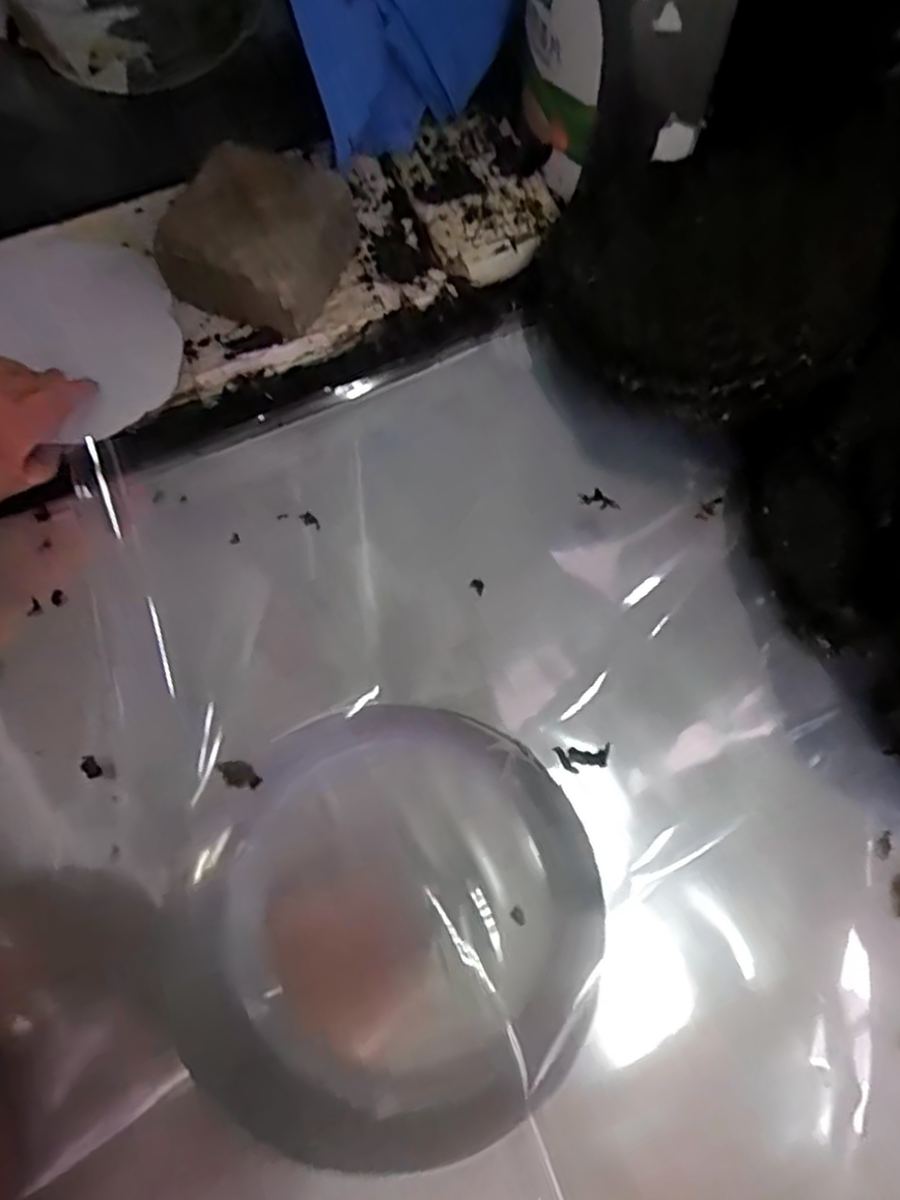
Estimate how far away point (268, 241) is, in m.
0.458
